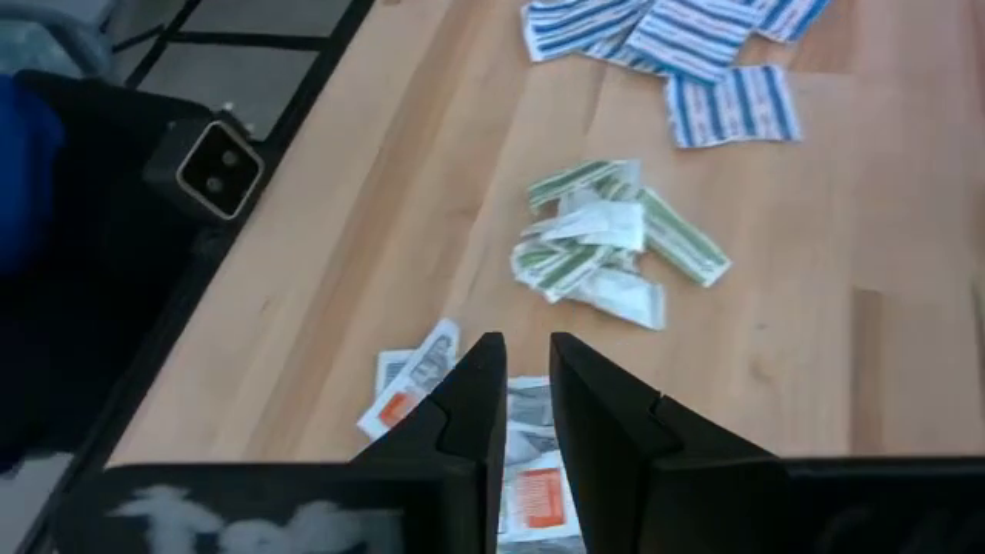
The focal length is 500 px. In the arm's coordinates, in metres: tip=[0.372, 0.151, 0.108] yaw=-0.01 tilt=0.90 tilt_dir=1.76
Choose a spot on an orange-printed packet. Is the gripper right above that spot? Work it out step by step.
Orange-printed packet: pixel (533, 496)
Spot straight below the gripper: (584, 450)
Gap right in the image ≈ -0.020 m
Gap up in the image ≈ -0.018 m
Image right, in the arm's axes = (cos(yaw), sin(yaw)) = (cos(-0.01), sin(-0.01)) = (1.000, -0.010)
Image up, in the arm's axes = (-sin(yaw), cos(yaw)) = (0.010, 1.000)
Move = gap right × image right + gap up × image up = -0.020 × (1.000, -0.010) + (-0.018) × (0.010, 1.000) = (-0.020, -0.018) m
Target = tip + move = (0.372, 0.151) + (-0.020, -0.018) = (0.352, 0.133) m
Length of the move = √((-0.020)² + (-0.018)²) = 0.027 m
Lined up (within 0.02 m)? 0.027 ≥ 0.02, so no
